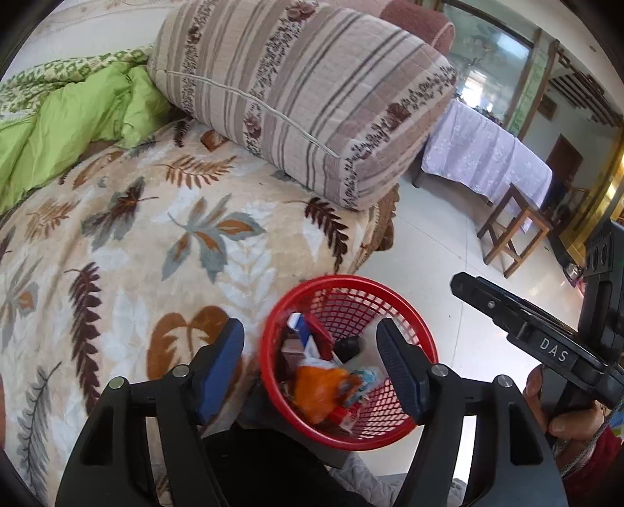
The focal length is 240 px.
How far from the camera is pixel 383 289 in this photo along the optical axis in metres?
0.302

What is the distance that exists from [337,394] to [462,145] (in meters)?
1.733

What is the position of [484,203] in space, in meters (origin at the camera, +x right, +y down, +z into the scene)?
(1.723, -0.559, 1.890)

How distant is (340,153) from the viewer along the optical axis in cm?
32.0

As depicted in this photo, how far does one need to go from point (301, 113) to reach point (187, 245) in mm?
264

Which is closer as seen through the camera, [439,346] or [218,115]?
[218,115]

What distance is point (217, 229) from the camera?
0.316 metres

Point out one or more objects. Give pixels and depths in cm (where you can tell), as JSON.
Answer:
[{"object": "red mesh basket", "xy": [425, 343]}, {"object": "orange snack bag", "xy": [318, 392], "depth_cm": 22.1}, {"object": "leaf-print blanket", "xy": [156, 234], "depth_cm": 28.5}, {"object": "wooden stool", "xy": [515, 230], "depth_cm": 104.1}, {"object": "big striped cushion", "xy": [304, 90], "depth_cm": 30.9}, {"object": "green quilt", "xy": [70, 117]}]

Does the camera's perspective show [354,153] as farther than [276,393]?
Yes

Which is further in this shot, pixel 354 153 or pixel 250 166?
pixel 250 166

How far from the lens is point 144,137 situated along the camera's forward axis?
447 mm

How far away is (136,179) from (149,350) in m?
0.343

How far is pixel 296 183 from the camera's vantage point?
0.437 m

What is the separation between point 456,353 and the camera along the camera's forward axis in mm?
753

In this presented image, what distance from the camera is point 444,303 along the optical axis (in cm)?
92.3

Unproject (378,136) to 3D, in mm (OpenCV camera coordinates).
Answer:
(92, -169, 290)

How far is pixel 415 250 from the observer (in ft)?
3.684

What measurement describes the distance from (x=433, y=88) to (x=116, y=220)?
1.666 ft
